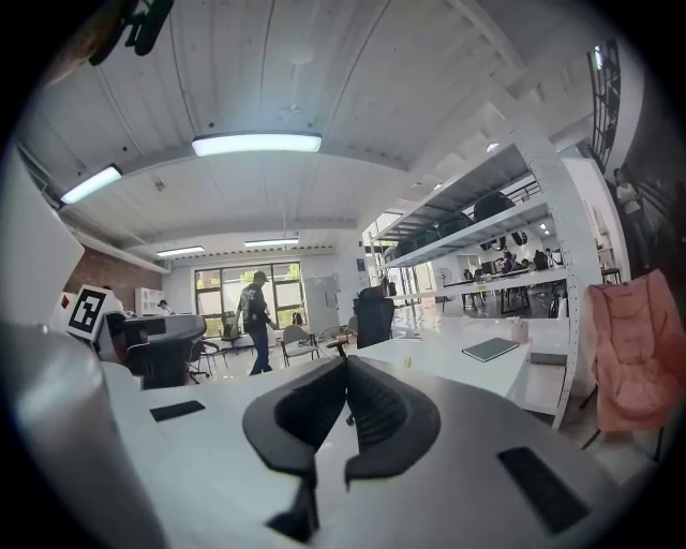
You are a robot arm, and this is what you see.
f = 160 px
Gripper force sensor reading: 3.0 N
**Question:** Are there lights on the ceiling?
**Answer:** Yes, there are several long lights on the ceiling.

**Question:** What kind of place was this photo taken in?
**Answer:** It was taken inside a bright, open workspace with white tables and shelves.

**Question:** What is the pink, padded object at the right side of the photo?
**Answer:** It is a chair with a pink cover or cushion.

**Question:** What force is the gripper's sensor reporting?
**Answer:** The gripper's sensor is reporting 3.0 N.

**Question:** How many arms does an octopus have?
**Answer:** Eight arms

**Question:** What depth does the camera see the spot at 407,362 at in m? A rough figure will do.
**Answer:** 0.7

